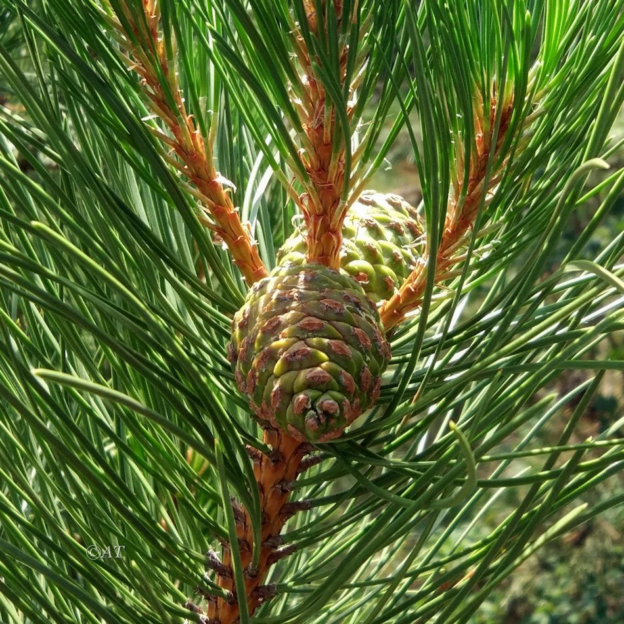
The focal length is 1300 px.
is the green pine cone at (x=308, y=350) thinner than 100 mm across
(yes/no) yes
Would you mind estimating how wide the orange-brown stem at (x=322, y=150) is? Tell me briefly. About 17 mm, judging by the image.
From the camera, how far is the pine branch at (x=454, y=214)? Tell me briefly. 573 mm from the camera.
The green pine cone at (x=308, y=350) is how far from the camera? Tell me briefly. Its depth is about 511 mm.
